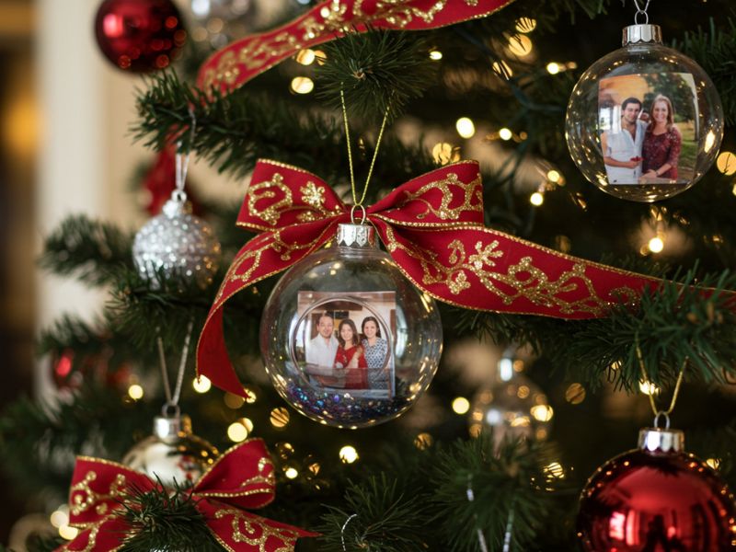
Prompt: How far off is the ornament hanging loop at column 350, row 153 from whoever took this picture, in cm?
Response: 59.5

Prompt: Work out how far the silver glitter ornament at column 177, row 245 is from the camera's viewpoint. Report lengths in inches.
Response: 26.8

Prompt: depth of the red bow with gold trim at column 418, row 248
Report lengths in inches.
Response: 23.3

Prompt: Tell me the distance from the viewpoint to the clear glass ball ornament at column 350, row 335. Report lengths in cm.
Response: 55.7

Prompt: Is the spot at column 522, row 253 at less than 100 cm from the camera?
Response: Yes

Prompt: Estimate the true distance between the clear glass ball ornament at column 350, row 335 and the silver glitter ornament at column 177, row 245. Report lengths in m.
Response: 0.160

